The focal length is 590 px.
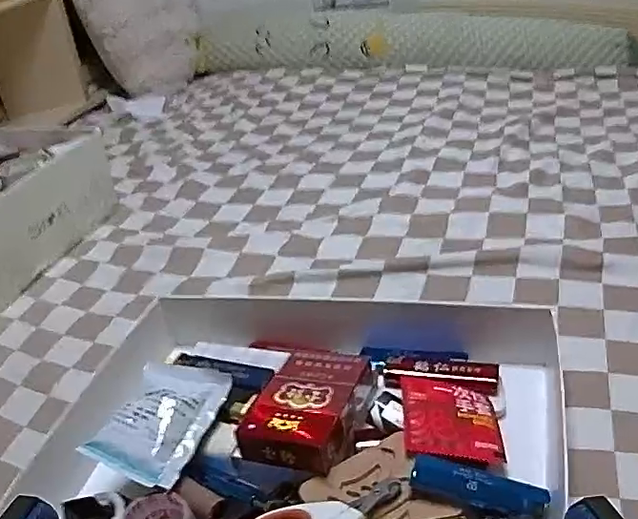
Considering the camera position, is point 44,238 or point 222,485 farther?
point 44,238

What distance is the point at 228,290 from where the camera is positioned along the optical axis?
541mm

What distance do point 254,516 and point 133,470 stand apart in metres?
0.078

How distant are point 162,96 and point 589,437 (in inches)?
37.49

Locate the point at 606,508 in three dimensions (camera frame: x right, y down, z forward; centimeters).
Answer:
(5.4, 4.5, 9.3)

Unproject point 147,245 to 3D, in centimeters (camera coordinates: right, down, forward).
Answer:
(-19.0, -1.8, 63.6)

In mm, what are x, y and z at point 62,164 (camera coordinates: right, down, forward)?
(-293, -115, 627)

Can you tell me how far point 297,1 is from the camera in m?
1.229

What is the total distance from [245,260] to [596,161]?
0.443 m

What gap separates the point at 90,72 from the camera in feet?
3.654

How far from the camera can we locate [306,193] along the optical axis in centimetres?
69.3

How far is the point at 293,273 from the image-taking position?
0.541m

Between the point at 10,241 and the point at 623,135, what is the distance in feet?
2.550

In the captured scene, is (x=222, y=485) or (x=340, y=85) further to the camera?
(x=340, y=85)

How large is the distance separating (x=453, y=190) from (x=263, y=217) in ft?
0.701

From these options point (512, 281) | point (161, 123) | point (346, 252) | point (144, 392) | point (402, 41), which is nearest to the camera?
point (144, 392)

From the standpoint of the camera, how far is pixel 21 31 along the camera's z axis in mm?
1043

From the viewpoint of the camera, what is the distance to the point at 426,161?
0.710m

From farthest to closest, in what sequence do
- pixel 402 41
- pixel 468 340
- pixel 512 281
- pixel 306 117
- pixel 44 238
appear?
pixel 402 41, pixel 306 117, pixel 44 238, pixel 512 281, pixel 468 340

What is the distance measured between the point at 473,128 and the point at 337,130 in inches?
7.76

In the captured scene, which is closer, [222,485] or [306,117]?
[222,485]

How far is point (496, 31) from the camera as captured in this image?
104.8 centimetres

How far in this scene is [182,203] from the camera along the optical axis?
2.345 feet
